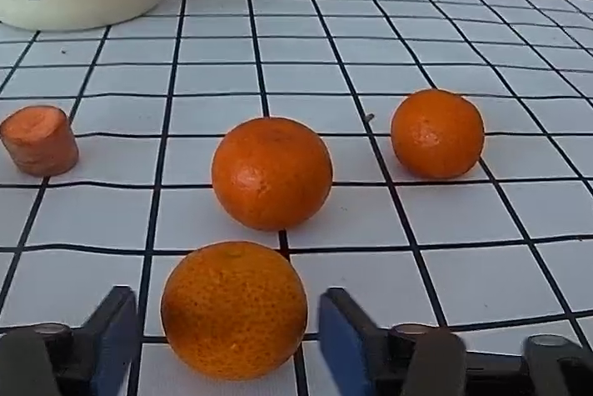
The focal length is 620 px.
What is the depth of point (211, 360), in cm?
14.4
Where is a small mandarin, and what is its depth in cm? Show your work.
Location: (436, 127)
Opposite edges: (437, 89), (437, 178)
Apparent span = 178 - 89 = 89 px
True span: about 3.6 cm
Depth = focal length * true span / apparent span = 620 * 3.6 / 89 = 25.1 cm
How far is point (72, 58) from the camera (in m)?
0.356
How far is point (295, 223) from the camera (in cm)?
21.2
